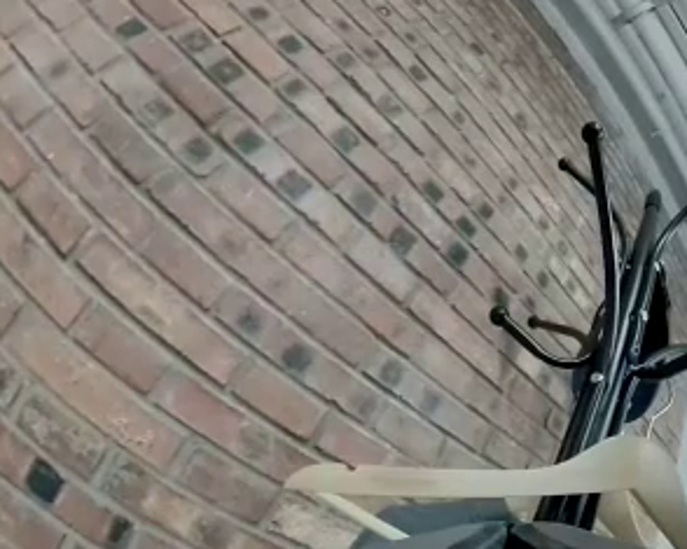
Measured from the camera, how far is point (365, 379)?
0.489 metres

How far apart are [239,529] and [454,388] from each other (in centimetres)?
36.4

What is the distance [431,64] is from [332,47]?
21.1 cm

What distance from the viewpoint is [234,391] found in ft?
1.441

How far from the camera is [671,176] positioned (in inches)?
39.06

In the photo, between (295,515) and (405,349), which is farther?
(405,349)

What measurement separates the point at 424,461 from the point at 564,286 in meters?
0.500

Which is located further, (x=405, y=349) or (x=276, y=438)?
(x=405, y=349)

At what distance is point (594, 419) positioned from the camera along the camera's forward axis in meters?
0.237

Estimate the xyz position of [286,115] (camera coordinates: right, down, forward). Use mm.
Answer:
(-96, -238, 567)

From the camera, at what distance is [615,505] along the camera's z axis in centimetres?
21.8

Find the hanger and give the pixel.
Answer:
[454,484]

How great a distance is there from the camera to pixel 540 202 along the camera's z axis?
0.721 meters

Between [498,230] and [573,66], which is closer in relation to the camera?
[498,230]

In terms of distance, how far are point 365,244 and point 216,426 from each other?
31.5 cm

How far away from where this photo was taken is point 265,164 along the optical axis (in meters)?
0.535

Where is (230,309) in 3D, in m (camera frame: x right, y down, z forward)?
(-0.140, 0.040, 0.468)

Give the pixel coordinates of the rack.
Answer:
(620, 281)

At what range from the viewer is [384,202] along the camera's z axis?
1.902ft
